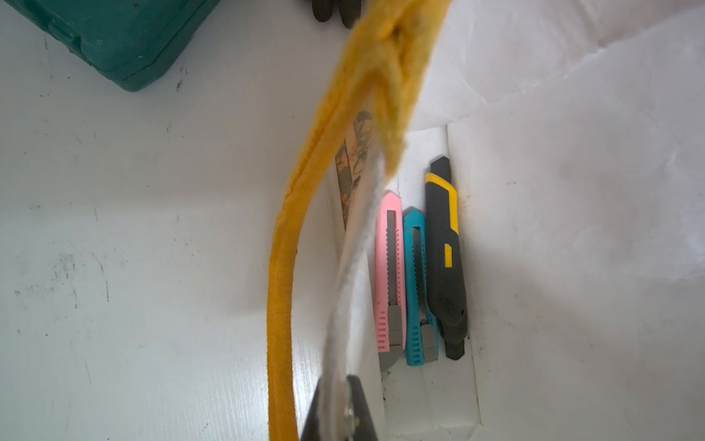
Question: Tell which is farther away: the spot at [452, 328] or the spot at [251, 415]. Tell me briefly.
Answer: The spot at [452, 328], by depth.

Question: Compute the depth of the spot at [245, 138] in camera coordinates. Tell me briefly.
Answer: About 249 millimeters from the camera.

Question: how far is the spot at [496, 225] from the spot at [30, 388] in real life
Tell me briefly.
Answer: Roughly 390 millimeters in a straight line.

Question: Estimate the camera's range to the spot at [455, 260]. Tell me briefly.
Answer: Looks like 275 millimeters.

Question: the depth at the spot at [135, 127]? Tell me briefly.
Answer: It's about 225 millimeters away.

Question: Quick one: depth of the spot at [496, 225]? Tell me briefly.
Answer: The spot at [496, 225] sits about 256 millimeters away.

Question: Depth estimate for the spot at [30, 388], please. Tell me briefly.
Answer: Maybe 195 millimeters.

